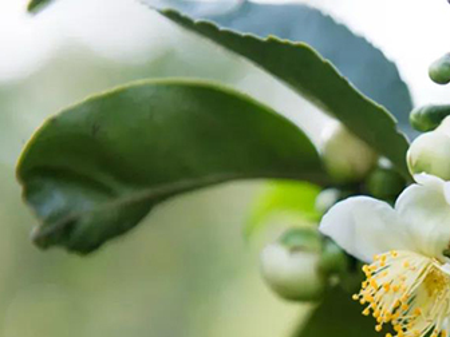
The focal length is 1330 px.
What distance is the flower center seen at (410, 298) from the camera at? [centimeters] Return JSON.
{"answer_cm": 17.2}
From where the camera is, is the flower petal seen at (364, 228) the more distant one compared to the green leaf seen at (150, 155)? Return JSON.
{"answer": false}
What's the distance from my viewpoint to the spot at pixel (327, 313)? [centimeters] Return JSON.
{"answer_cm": 21.0}
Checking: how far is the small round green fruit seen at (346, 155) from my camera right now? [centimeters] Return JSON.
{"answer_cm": 18.5}
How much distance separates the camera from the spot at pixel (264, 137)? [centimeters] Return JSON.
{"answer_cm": 19.0}
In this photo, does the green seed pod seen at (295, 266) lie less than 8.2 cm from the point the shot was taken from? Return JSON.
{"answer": false}
